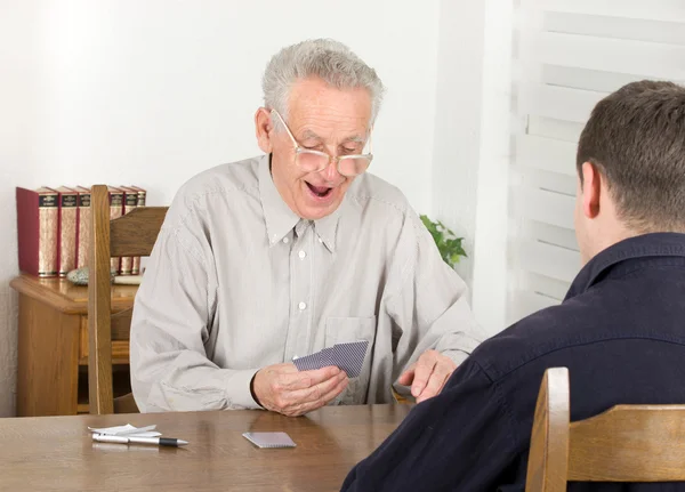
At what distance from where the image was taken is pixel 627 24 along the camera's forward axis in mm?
3574

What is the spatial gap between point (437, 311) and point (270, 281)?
0.42 meters

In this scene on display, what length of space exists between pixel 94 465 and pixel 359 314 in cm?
92

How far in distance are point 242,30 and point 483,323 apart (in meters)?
1.53

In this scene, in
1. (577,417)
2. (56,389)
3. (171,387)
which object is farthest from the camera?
(56,389)

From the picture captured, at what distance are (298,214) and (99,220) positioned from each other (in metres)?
0.48

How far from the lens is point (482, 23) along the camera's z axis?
4.20 m

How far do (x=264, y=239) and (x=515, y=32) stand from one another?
80.3 inches

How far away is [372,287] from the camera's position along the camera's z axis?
258cm

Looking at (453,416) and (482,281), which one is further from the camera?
(482,281)

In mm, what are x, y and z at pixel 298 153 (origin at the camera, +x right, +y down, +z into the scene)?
(-99, -209, 2416)

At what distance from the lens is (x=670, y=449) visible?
116cm

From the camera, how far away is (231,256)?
249 cm

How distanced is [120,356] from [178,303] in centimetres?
134

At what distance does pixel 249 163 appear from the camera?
264cm

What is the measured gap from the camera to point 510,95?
4.20 metres

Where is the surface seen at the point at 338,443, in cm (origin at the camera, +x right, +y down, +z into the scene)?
(-1, 37, 199)

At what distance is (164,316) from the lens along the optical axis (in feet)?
7.79

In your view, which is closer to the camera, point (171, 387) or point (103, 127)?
point (171, 387)

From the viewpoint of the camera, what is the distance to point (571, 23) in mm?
3834

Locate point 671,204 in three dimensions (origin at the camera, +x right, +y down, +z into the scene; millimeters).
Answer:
(427, -53, 1387)

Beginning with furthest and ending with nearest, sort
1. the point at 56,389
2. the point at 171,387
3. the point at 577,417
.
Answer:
the point at 56,389 → the point at 171,387 → the point at 577,417

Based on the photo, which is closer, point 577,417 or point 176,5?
point 577,417
